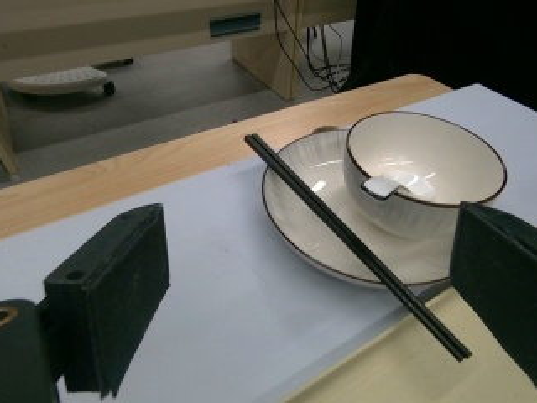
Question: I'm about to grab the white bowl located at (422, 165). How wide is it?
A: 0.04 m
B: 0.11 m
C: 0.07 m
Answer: B

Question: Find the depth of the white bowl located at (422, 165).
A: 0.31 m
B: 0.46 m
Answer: A

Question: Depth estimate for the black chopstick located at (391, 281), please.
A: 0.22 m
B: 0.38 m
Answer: A

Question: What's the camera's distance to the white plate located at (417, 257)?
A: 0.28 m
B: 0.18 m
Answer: A

